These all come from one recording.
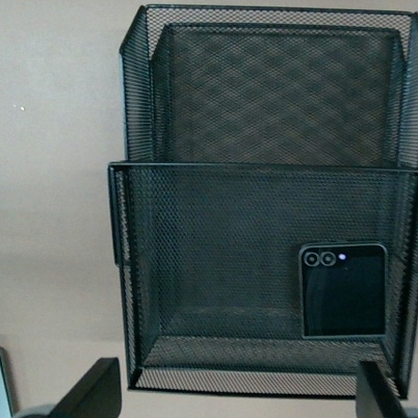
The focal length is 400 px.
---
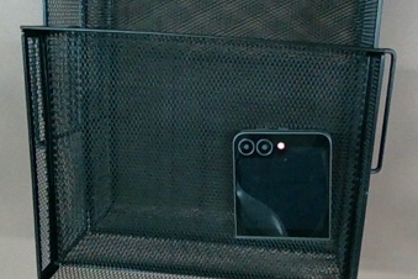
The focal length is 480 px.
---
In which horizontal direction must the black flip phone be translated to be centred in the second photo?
left

